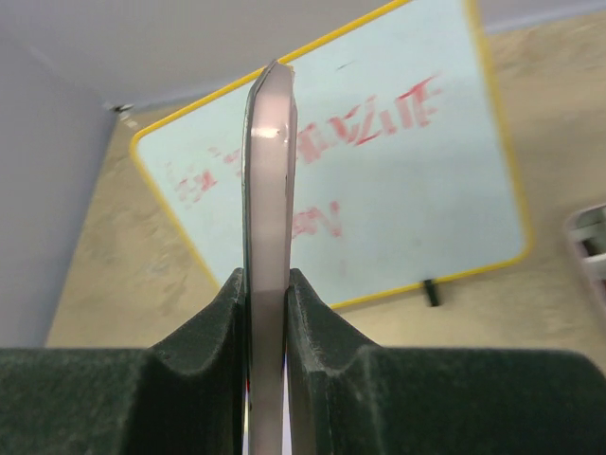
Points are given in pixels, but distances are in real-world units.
How far do you reckon the spot at pixel <267, 148> is from the spot at pixel <120, 107>? Round it. Use a full sentence.
As the crow flies, the spot at pixel <267, 148> to the spot at pixel <120, 107> is 36 in.
camera distance: the spot at pixel <267, 148> less than the spot at pixel <166, 65>?
Yes
Looking at this photo, would you say the spot at pixel <223, 311> is nearer to the camera than the spot at pixel <120, 107>?
Yes
